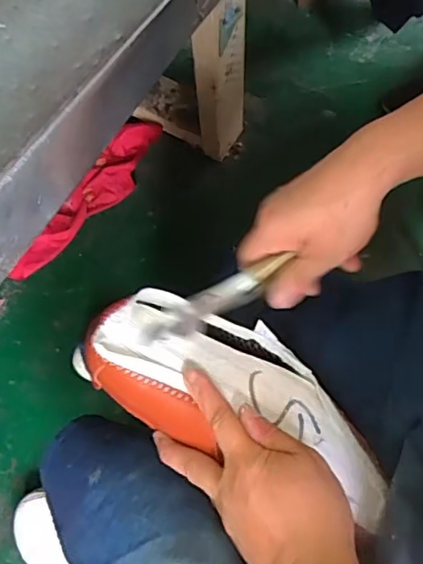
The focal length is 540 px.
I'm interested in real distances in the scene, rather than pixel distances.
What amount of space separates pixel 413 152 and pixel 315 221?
7.8 centimetres

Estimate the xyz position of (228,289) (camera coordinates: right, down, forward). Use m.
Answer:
(0.013, 0.003, 0.409)

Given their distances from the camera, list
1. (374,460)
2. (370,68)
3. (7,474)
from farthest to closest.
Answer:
(370,68), (7,474), (374,460)

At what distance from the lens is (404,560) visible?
39.2 cm

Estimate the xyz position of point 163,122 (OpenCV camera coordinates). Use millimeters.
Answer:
(-100, -341, 1106)

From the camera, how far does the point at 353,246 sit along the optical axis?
37.2cm

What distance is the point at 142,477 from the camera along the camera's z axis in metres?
0.47

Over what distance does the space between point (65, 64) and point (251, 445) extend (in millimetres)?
307

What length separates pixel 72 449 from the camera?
0.49m

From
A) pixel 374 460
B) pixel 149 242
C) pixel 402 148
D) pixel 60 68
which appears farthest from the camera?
pixel 149 242

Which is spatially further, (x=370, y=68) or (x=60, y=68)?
(x=370, y=68)

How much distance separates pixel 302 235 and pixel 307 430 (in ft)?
0.51

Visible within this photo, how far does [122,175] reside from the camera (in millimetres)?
1106

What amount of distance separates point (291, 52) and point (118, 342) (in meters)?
1.02

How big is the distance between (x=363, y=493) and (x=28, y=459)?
2.242 feet

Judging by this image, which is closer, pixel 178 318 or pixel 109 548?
pixel 178 318

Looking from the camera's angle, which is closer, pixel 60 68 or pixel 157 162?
pixel 60 68

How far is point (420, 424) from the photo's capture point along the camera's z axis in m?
0.42

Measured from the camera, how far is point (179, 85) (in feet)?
3.62

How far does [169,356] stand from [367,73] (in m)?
1.01

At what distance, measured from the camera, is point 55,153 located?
36.9cm

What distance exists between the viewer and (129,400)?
46.0cm

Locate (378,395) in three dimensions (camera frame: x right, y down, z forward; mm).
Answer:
(129, 84, 436)
